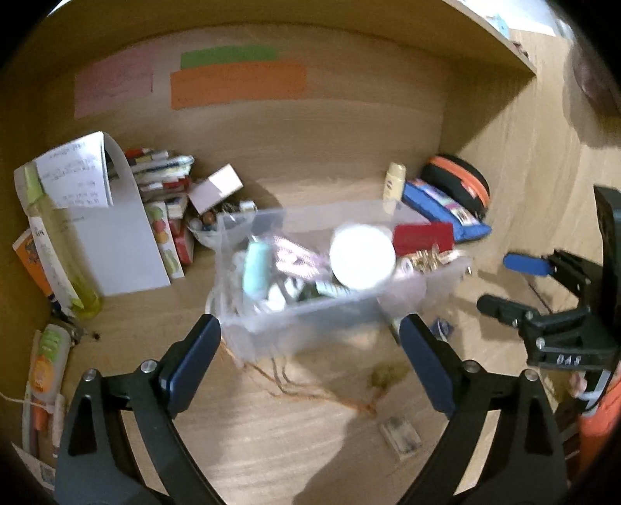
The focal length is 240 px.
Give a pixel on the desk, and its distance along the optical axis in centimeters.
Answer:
(310, 389), 18.8 centimeters

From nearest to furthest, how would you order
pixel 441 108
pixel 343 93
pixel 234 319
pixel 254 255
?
pixel 234 319, pixel 254 255, pixel 343 93, pixel 441 108

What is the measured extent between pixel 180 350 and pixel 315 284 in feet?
0.492

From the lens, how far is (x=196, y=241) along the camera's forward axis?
36.0 centimetres

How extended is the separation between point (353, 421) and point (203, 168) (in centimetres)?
37.9

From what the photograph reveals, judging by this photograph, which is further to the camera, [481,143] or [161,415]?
[481,143]

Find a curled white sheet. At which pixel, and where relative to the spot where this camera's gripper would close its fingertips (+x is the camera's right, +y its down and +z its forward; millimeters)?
(117,240), offset (-234, -48, 89)

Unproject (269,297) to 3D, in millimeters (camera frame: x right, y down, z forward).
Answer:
(-38, 42, 214)

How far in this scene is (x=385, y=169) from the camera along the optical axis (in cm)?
44.7

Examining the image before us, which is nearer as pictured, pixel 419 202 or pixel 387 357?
pixel 387 357

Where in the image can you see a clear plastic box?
(310, 330)

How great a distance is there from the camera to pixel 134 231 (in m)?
0.224

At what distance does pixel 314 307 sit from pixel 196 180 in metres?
0.291

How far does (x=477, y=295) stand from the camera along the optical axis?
279mm

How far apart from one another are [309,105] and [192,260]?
0.302 meters

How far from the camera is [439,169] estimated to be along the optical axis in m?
0.392

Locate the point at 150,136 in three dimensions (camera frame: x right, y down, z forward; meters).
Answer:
(-0.239, -0.172, 0.267)

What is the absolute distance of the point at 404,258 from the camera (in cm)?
25.2

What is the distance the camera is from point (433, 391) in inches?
2.59

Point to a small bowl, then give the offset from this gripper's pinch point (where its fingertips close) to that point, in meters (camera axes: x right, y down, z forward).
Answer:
[209, 229], offset (-0.133, -0.064, 0.164)

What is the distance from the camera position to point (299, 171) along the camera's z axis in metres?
0.394
